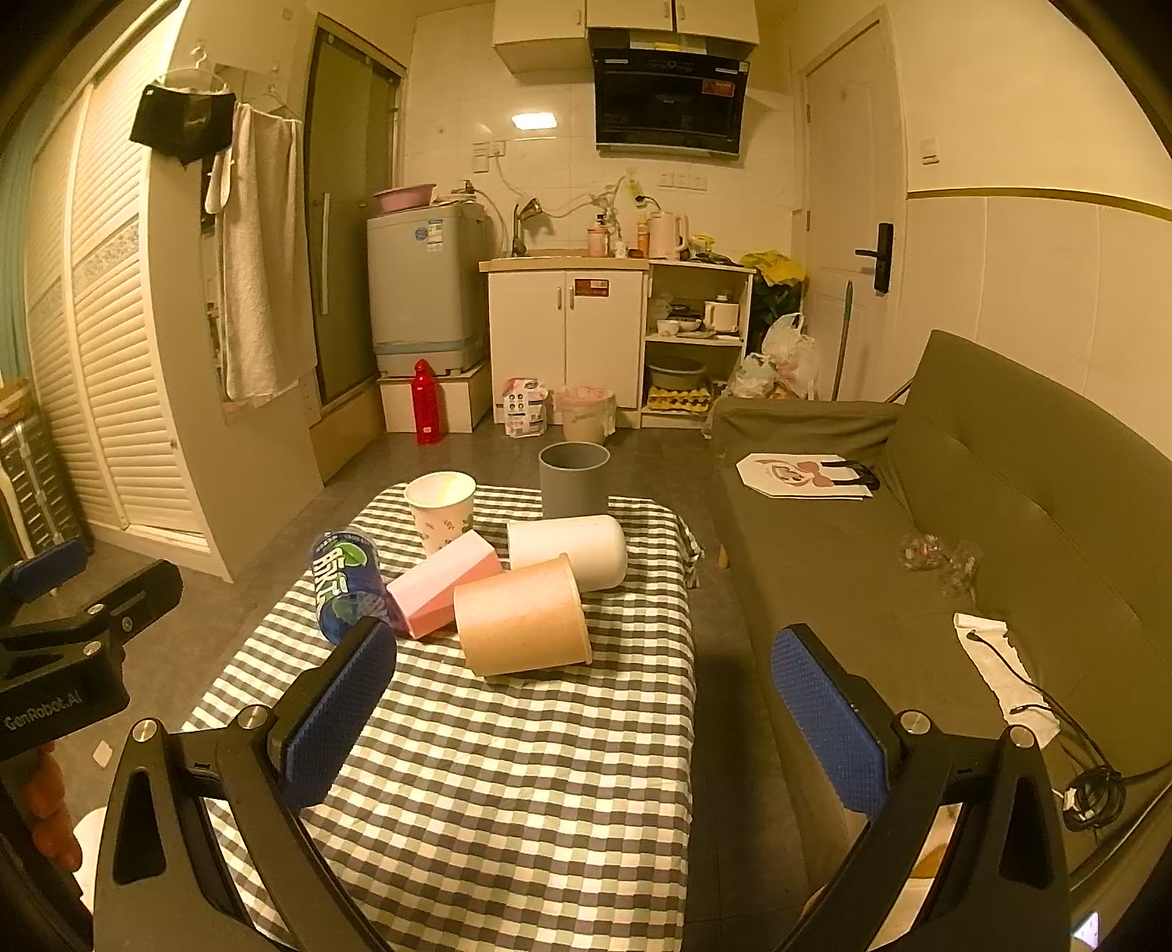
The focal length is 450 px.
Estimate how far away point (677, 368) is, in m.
2.12
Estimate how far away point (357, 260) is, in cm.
166.6
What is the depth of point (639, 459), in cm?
185.0
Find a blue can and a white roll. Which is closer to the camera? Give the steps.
Blue can: pixel (348, 583), depth ≈ 31.6 cm
White roll: pixel (592, 540), depth ≈ 38.7 cm
Depths: 31.6 < 38.7
Closer to the camera: blue can
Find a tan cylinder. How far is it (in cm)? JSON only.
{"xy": [522, 619], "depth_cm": 29.5}
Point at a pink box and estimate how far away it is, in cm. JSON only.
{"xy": [425, 589], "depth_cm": 34.6}
